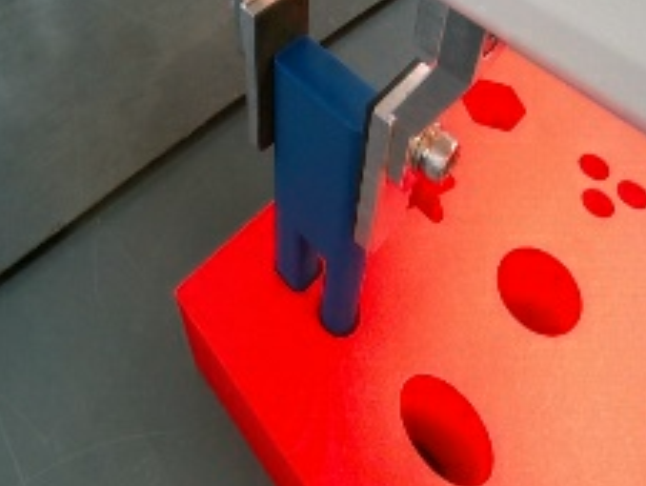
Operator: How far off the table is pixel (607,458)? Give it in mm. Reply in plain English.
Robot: Its height is 49 millimeters.
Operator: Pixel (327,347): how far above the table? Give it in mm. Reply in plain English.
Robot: It's 49 millimeters up.
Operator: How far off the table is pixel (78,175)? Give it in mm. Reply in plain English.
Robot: Its height is 20 millimeters.
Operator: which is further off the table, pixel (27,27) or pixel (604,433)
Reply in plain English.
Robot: Pixel (27,27) is higher.
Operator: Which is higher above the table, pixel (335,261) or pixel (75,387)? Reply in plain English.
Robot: Pixel (335,261) is higher.
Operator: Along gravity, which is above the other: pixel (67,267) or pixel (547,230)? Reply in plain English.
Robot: It's pixel (547,230).
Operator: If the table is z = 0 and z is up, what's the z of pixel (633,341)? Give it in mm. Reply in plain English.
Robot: Its height is 50 millimeters.
